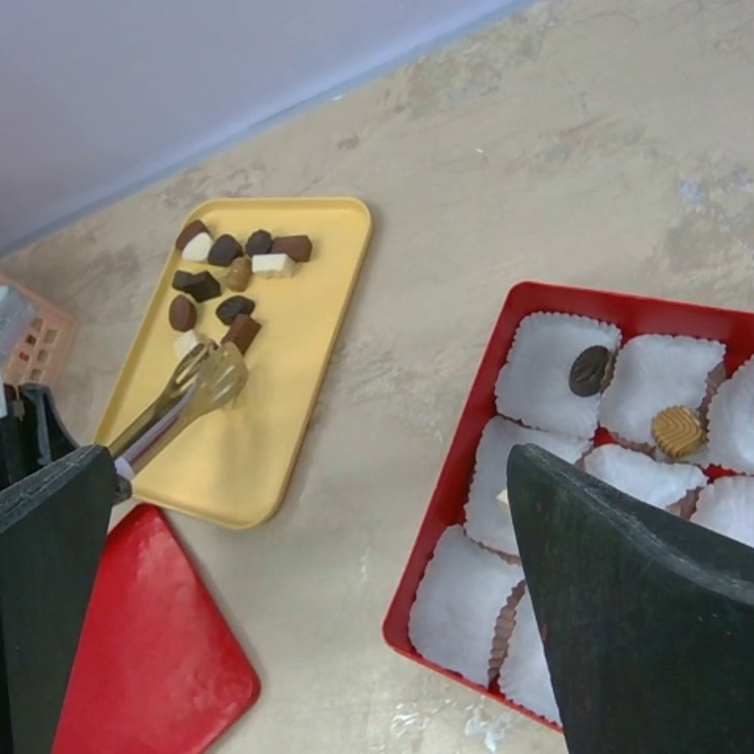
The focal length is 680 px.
Operator: If someone slid the yellow tray at (217, 478) over to the red box at (643, 314), would it travel up or down in the frame?
Robot: up
Operator: camera fixed. does the red box at (643, 314) move left or right to get centred horizontally?
Robot: left
Operator: The red box at (643, 314) is fixed in place; which horizontal direction should the yellow tray at (217, 478) be shifted to reach it?
Robot: right
